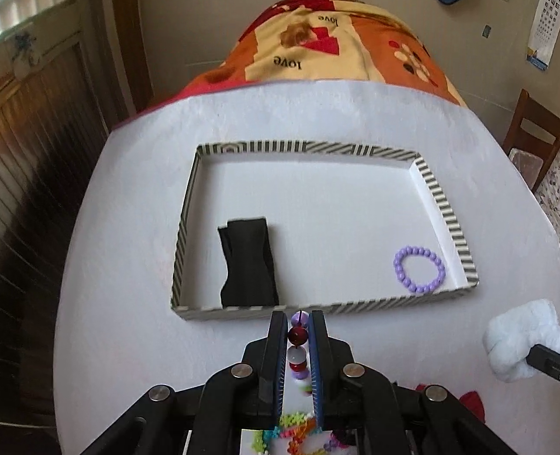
From this vantage point, how far off is point (x=431, y=148)?
41.6 centimetres.
From this vantage point, how far off is point (x=167, y=317)?
24.3 centimetres.
From this vantage point, how far off is point (x=465, y=69)?
63.0 centimetres.
From this vantage point, how far off is point (x=224, y=155)?
36.2 centimetres.
From this vantage point, how far off is point (x=421, y=334)?
24.2 centimetres.
